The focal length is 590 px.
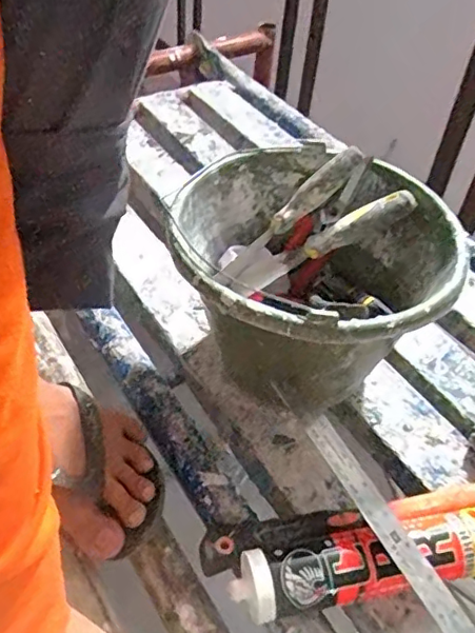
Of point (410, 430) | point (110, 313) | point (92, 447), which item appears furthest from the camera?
point (110, 313)

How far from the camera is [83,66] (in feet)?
0.99

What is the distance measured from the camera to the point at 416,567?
1.387 ft

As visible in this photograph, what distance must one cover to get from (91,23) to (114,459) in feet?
1.16

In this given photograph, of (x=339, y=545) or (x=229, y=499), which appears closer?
(x=339, y=545)

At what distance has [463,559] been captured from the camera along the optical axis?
447 millimetres

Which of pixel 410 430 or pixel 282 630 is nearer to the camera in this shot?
pixel 282 630

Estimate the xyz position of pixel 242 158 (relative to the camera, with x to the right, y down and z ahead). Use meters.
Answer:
(0.005, -0.159, 0.591)

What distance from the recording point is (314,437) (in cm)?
46.8

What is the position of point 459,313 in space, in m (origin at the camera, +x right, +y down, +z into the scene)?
(0.263, -0.004, 0.705)

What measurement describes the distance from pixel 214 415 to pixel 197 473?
0.253ft

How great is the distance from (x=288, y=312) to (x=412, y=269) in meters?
0.20

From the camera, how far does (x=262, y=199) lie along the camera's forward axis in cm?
62.2

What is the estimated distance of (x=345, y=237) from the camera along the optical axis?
1.851 ft

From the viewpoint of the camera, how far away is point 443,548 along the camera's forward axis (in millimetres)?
443

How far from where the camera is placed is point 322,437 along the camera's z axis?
0.47 metres

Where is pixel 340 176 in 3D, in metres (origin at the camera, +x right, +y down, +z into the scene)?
(0.100, -0.136, 0.573)

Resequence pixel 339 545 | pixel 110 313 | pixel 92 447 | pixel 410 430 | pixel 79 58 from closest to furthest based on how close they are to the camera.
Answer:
pixel 79 58 < pixel 339 545 < pixel 92 447 < pixel 410 430 < pixel 110 313

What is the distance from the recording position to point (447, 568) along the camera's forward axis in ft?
1.47

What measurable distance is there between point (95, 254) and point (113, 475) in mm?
212

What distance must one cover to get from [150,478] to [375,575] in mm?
199

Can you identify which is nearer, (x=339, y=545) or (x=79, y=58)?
(x=79, y=58)

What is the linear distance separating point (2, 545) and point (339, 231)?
1.316 feet
